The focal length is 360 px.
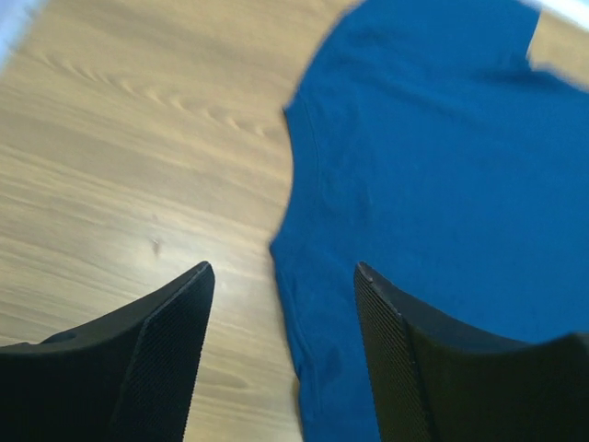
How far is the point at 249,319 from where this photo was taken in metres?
0.289

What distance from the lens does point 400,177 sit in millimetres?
346

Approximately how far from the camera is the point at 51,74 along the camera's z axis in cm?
30.3

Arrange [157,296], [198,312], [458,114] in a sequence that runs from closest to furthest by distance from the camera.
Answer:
[157,296], [198,312], [458,114]

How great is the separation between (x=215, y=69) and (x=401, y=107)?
0.188 metres

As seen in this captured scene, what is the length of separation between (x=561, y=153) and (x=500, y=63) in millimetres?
124

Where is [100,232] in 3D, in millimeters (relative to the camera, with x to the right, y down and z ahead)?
(-154, 6, 281)

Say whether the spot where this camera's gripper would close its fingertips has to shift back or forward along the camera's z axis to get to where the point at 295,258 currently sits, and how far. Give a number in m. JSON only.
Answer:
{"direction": "forward", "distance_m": 0.158}

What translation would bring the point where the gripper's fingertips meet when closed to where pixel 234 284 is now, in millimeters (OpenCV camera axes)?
(-45, 30, 144)

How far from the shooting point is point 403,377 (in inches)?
3.25

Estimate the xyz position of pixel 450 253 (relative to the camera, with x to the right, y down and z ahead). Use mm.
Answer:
(144, 27, 336)

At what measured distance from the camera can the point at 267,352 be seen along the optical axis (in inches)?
11.26

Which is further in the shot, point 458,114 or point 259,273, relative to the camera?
point 458,114

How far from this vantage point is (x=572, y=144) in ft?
1.339

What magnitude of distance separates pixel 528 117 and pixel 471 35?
0.372 feet

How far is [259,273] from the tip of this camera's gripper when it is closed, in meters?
0.154

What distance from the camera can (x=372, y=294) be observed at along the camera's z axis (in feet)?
0.382

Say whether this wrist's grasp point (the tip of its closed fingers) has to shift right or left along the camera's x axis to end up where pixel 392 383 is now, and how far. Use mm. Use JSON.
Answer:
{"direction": "right", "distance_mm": 31}

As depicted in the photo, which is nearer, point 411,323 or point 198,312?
point 411,323

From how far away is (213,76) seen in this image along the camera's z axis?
0.335 meters

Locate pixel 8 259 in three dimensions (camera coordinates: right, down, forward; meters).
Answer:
(-0.213, 0.025, 0.263)

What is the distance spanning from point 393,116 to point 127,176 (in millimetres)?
256

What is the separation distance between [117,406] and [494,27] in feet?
1.680

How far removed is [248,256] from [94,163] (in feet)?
0.482

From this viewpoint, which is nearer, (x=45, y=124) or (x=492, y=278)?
(x=45, y=124)

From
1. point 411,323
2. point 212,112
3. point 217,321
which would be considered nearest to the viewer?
point 411,323

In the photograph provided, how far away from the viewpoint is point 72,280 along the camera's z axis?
26.8 cm
